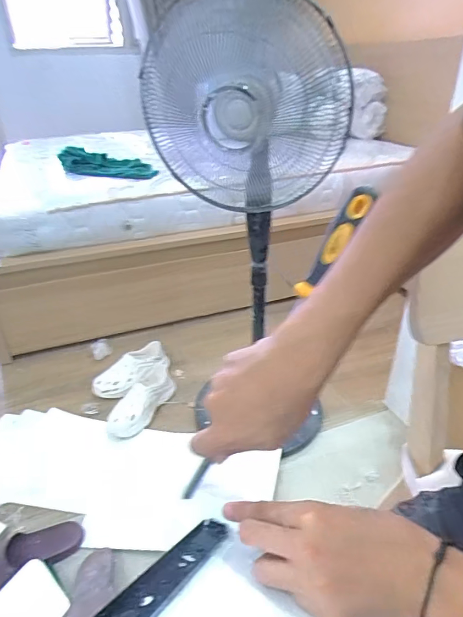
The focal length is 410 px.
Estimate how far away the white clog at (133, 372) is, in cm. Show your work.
Edges: (94, 395), (163, 349)
Real span ≈ 27.8 cm
Span in pixels = √((163 − 94)² + (395 − 349)²) = 83 px
Depth = focal length × real span ÷ span in pixels = 410 × 27.8 ÷ 83 = 137.3 cm
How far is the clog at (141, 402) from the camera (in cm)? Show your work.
Edges: (169, 371), (110, 436)
Real span ≈ 27.0 cm
Span in pixels = √((169 − 110)² + (436 − 371)²) = 88 px
Depth = focal length × real span ÷ span in pixels = 410 × 27.0 ÷ 88 = 125.8 cm
